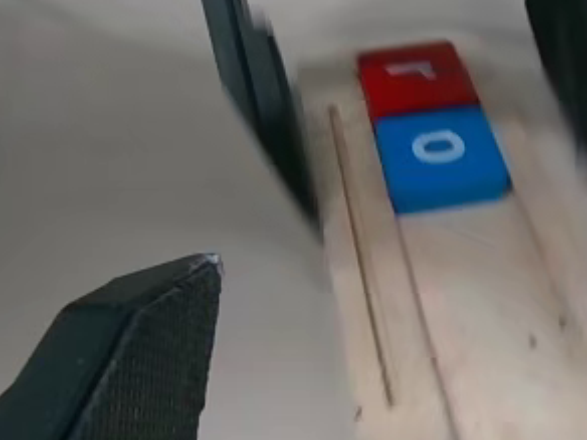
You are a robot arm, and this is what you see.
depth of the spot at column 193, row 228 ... 20.9 centimeters
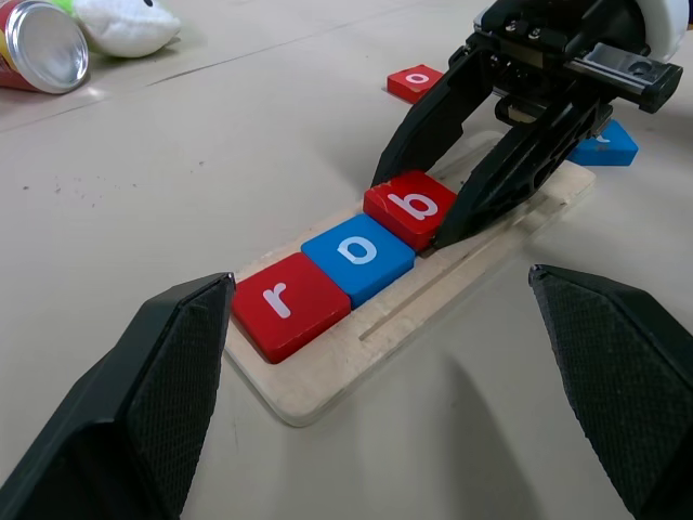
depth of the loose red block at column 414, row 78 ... 25.7 centimeters
